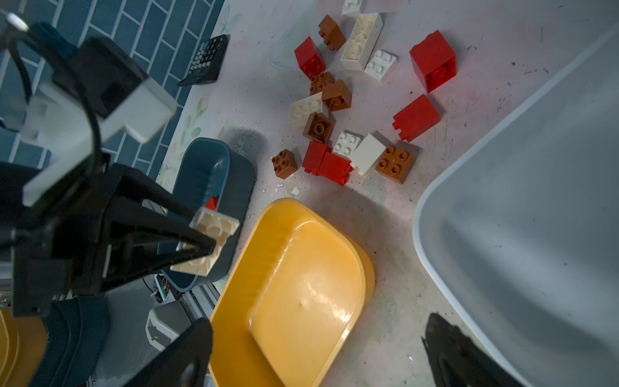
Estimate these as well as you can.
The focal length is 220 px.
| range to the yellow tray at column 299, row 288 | 30.6 centimetres. |
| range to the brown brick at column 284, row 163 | 34.2 centimetres. |
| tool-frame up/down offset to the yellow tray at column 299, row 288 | Down: 15.2 centimetres. |
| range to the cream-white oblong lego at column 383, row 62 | 28.8 centimetres. |
